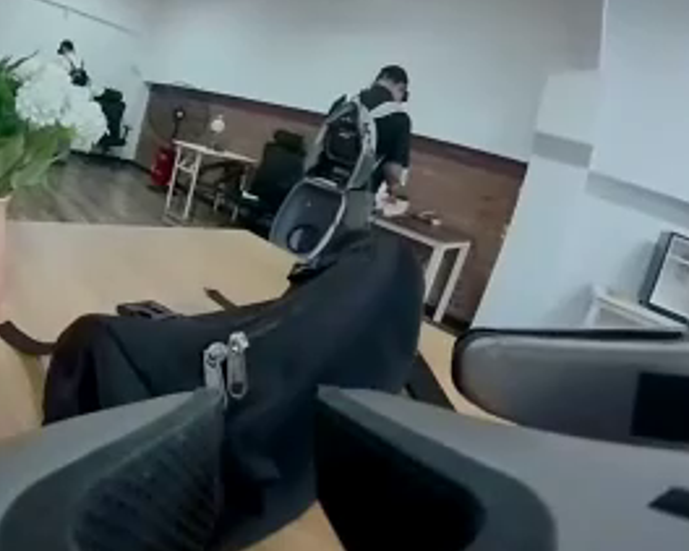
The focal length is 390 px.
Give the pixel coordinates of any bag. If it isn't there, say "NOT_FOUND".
(x=304, y=322)
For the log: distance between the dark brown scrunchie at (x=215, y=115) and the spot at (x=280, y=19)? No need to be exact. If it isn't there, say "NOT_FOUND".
NOT_FOUND
